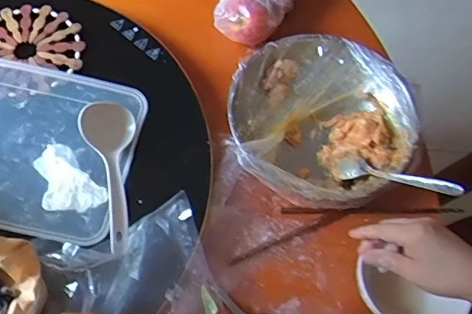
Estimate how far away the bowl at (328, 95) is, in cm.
68.0
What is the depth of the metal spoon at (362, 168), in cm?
61.6
